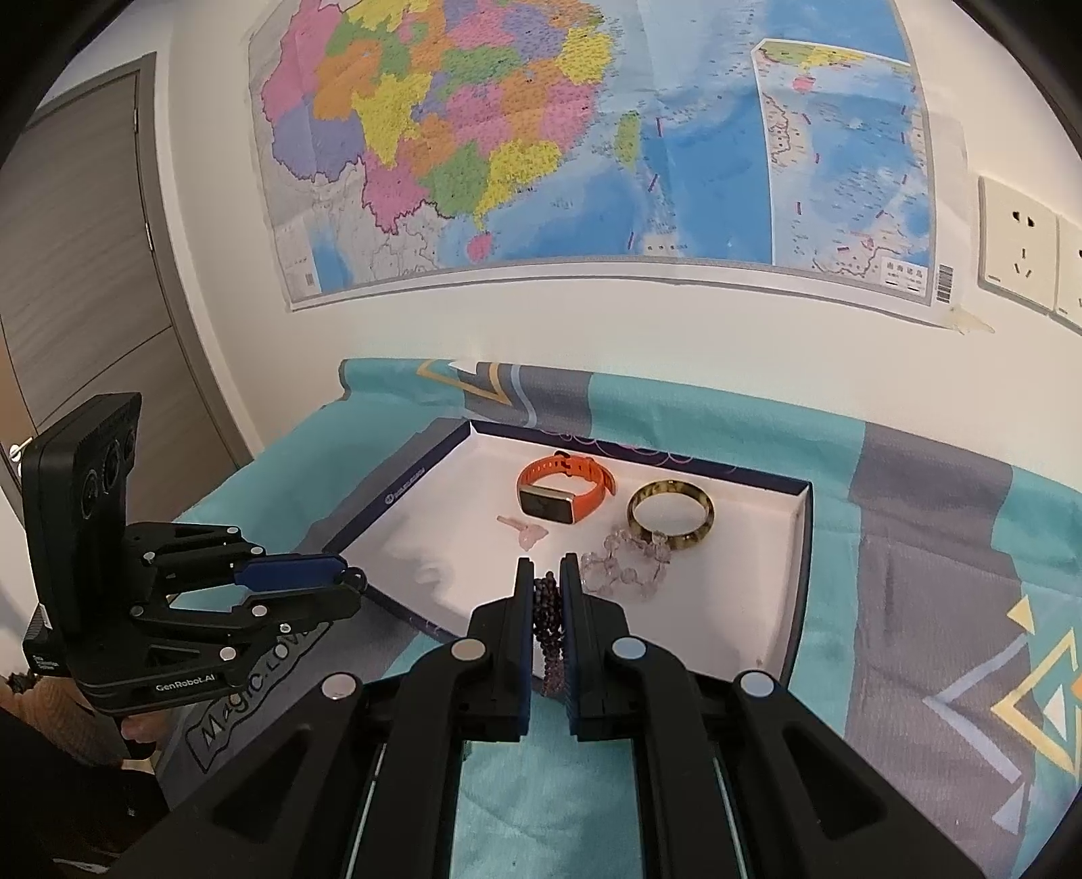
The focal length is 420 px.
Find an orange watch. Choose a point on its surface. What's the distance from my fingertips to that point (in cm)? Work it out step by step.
Where the fingertips would meet: pixel (546, 581), depth ~ 12.9 cm
Orange watch: pixel (550, 505), depth ~ 28.9 cm
Ahead = object depth - fingertip depth = 28.9 - 12.9 = 16.0 cm
Right of the fingertips ~ 0.4 cm
Down from the fingertips ~ -1.0 cm
Total distance = sqrt(ahead**2 + right**2 + down**2) = sqrt(16.0**2 + 0.4**2 + (-1.0)**2) = 16.0 cm
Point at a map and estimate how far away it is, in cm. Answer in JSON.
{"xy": [426, 138], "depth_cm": 31.9}
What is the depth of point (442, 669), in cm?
6.6
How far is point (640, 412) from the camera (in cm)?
36.5
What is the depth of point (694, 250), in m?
0.278
